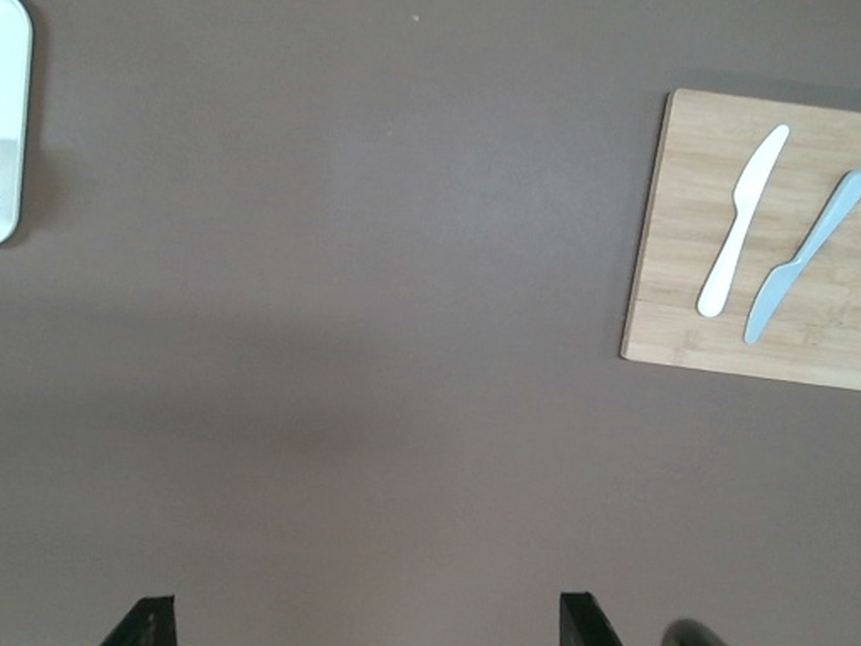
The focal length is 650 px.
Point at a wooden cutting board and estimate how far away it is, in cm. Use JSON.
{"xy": [834, 332], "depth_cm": 59.3}
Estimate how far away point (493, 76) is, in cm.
56.8
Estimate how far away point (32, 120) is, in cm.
57.4
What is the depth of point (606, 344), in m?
0.609
